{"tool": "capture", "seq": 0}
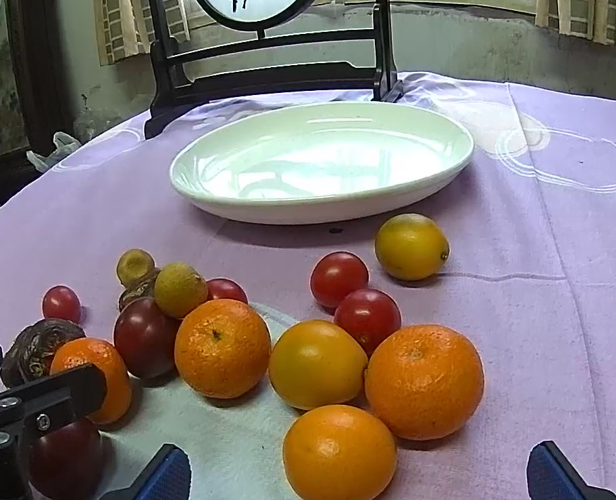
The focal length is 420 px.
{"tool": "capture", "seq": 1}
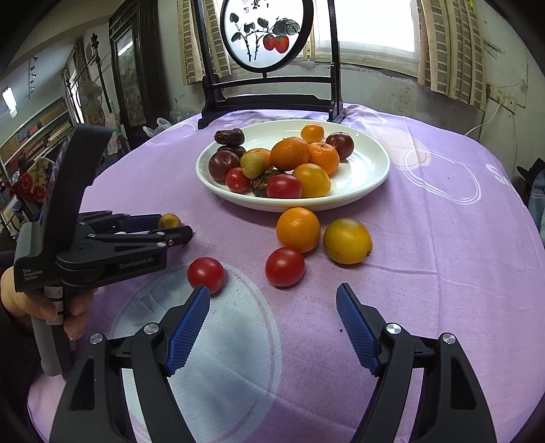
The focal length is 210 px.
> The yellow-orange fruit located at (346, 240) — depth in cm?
15.2 cm.
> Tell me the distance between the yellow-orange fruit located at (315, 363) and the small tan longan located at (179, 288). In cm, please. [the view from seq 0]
7.3 cm.
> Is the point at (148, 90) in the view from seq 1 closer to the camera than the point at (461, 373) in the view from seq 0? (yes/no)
No.
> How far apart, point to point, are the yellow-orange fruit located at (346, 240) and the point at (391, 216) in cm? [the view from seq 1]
8.6 cm.
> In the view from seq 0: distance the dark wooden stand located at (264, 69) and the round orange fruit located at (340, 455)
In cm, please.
56.2 cm.
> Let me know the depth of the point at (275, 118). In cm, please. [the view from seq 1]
44.3 cm.
